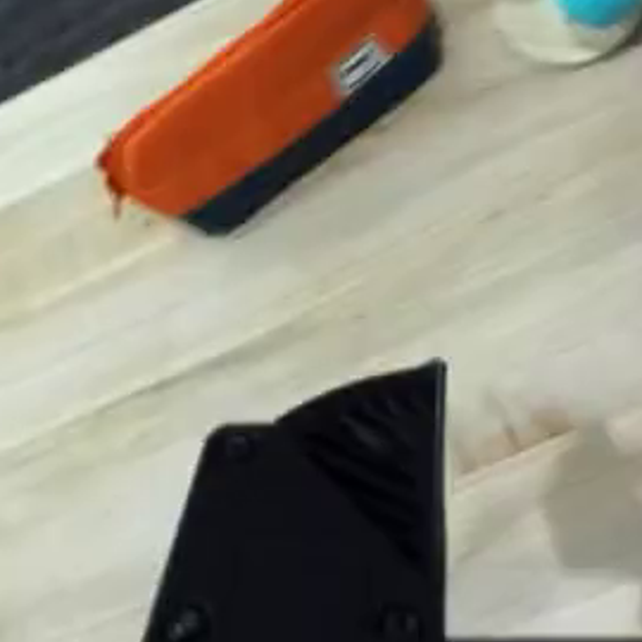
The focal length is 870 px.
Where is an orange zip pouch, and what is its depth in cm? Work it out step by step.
Position in the image: (336, 58)
Edge pixels: (231, 44), (322, 158)
Size in the image = √((322 - 231)² + (158 - 44)²) = 146 px
Physical size ≈ 9.6 cm
Distance from the camera = focal length × physical size / size in the image = 870 × 9.6 / 146 = 57.2 cm
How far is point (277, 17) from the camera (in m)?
0.51
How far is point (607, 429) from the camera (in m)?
0.50
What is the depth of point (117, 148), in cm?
53.8
